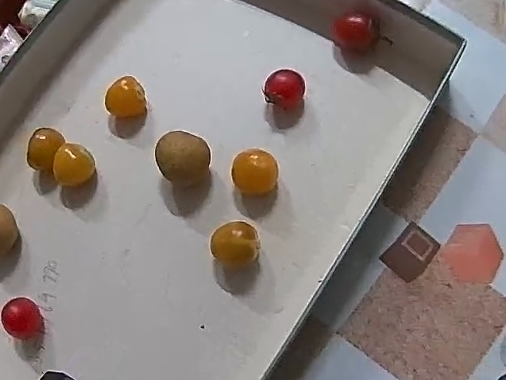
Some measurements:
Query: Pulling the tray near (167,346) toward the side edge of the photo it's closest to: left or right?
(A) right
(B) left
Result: (B)
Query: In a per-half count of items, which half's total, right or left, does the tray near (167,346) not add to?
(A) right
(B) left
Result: (A)
